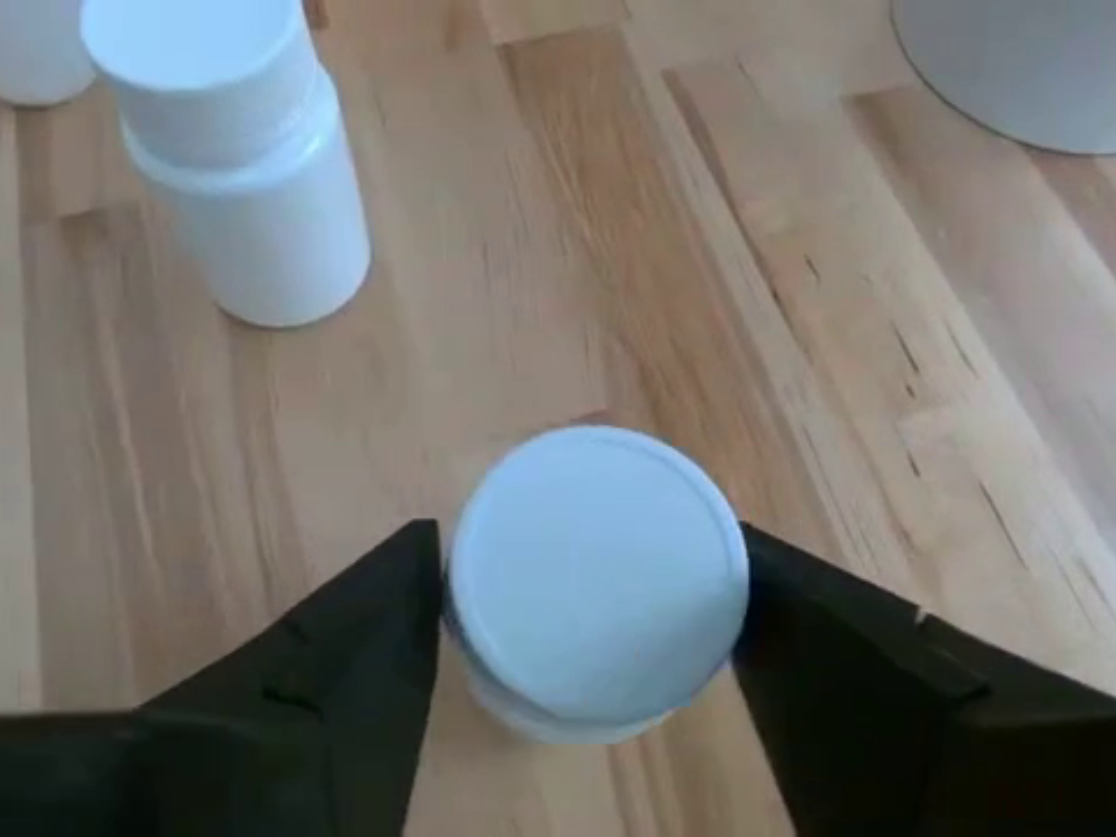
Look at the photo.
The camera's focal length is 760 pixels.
**Question:** In a horizontally flipped copy of this photo, is the bottle at x=208, y=61 to the right or left of the cap at x=601, y=556?
**Answer:** Right

**Question:** Swiping on a touchscreen showing this image from the bottle at x=208, y=61 straight over to the cap at x=601, y=556, would the swipe go left or right?
**Answer:** Right

**Question:** If this photo were flipped upside down, would the cap at x=601, y=556 appear below the bottle at x=208, y=61?
**Answer:** No

